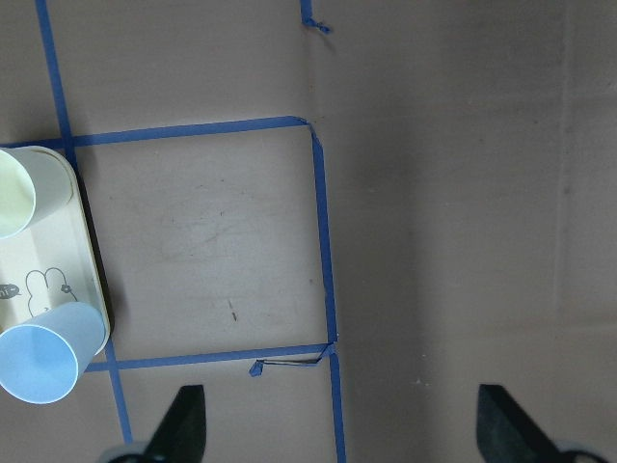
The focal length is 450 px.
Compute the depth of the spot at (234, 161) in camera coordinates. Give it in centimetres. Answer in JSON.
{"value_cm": 44}
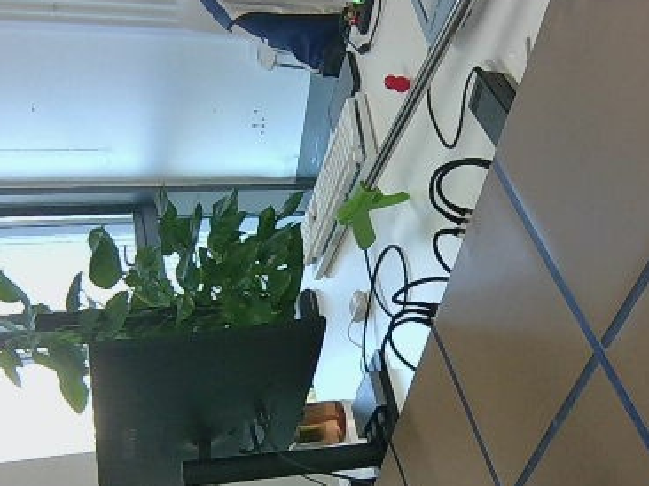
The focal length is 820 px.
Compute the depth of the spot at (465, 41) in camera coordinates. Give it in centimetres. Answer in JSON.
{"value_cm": 99}
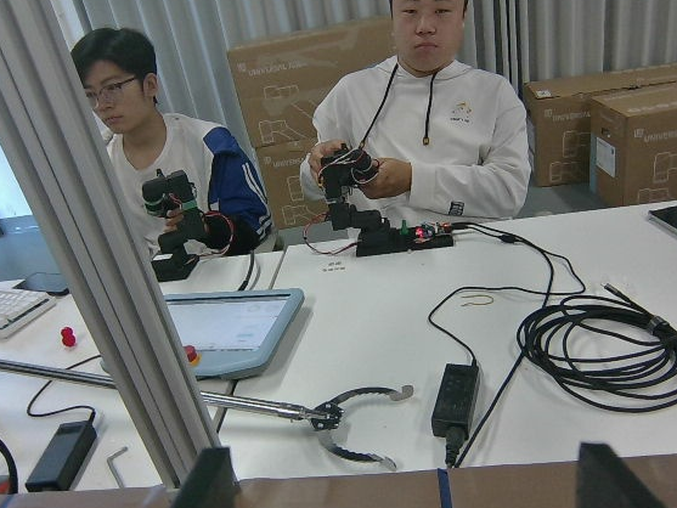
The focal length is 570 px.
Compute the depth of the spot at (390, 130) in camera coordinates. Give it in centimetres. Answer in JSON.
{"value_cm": 140}
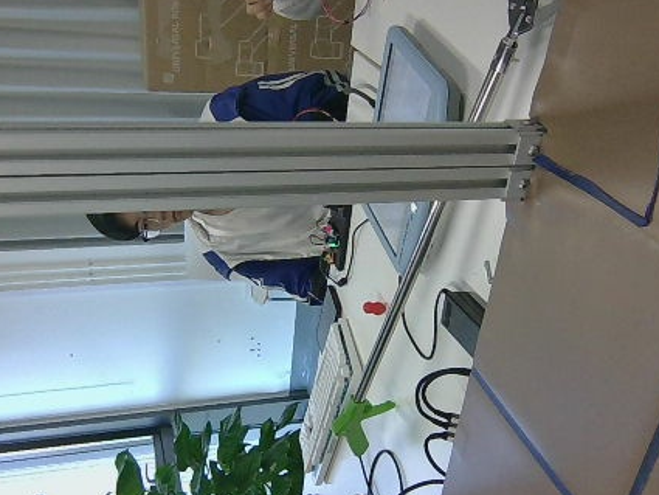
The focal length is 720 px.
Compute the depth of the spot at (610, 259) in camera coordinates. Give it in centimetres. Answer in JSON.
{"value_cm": 55}
